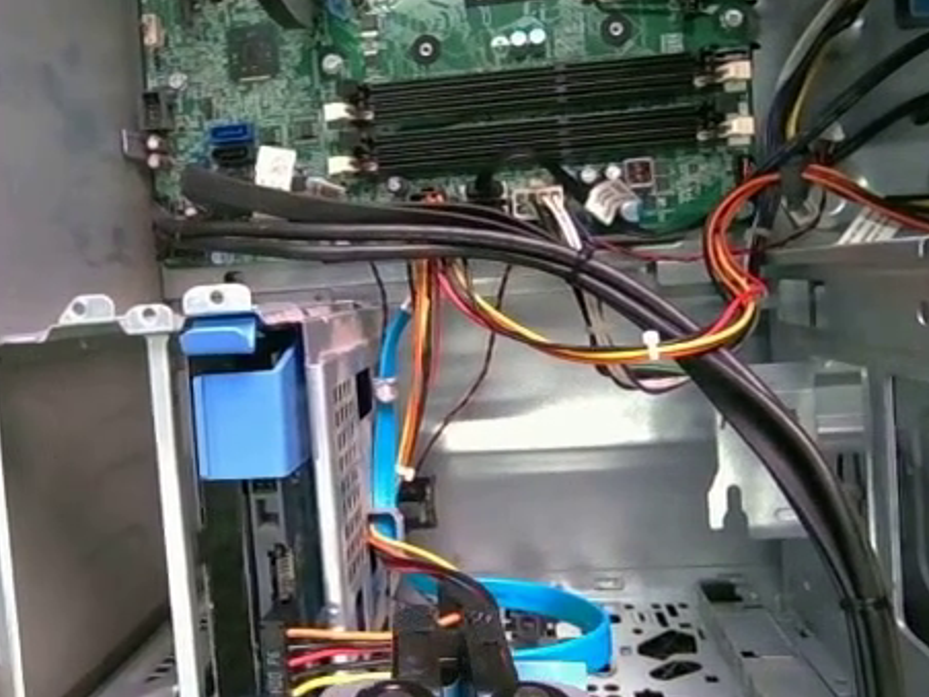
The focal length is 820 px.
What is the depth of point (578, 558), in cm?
34.9
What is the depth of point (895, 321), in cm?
21.3
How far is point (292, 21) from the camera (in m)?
0.30
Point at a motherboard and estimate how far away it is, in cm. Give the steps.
Position in the image: (484, 11)
Edge pixels: (142, 23), (753, 23)
Apparent span = 753 - 142 = 611 px
Actual span ~ 24.6 cm
Depth = focal length * actual span / apparent span = 820 * 24.6 / 611 = 33.0 cm
